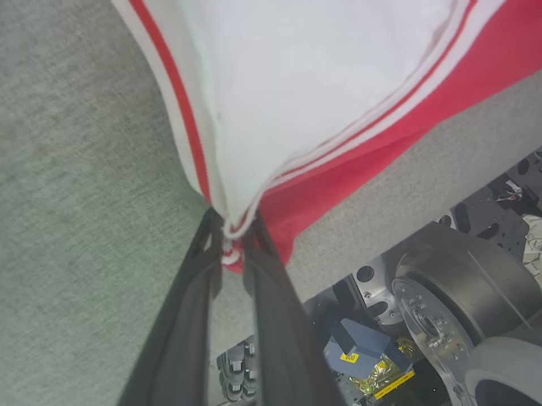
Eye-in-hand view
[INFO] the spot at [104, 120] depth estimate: 0.082 m
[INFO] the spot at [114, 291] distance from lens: 0.106 m
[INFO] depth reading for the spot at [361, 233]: 0.133 m
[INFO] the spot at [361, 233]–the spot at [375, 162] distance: 0.037 m
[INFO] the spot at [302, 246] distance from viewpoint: 0.127 m
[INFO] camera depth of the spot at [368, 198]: 0.126 m
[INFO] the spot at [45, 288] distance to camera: 0.097 m
